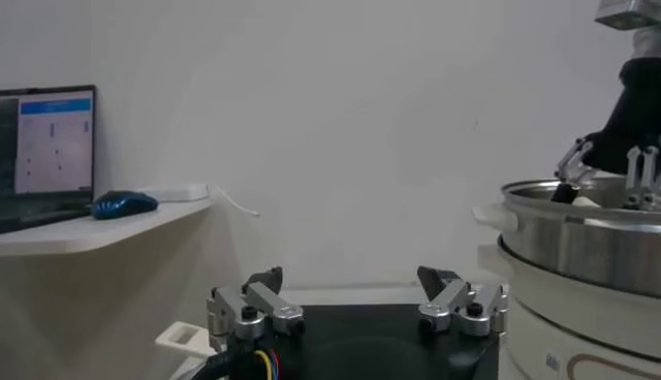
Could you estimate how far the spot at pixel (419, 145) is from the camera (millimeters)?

That's 651 millimeters.

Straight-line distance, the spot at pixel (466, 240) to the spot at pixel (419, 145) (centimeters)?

Best guess: 21.1 centimeters.

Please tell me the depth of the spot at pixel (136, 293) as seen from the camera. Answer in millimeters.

Maybe 715 millimeters.

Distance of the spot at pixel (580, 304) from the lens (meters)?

It's roughly 0.313 meters from the lens.

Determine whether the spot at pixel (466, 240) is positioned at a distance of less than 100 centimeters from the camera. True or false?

true

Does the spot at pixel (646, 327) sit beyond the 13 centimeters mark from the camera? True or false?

true

